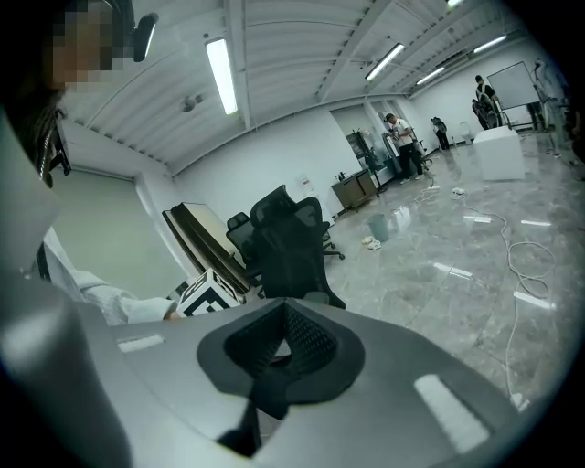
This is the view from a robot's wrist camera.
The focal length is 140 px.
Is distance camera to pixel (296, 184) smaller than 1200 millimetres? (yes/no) No
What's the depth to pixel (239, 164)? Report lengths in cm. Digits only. 275.0
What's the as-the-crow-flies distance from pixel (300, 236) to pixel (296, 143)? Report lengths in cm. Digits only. 298.3
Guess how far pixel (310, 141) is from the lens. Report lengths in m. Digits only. 2.940
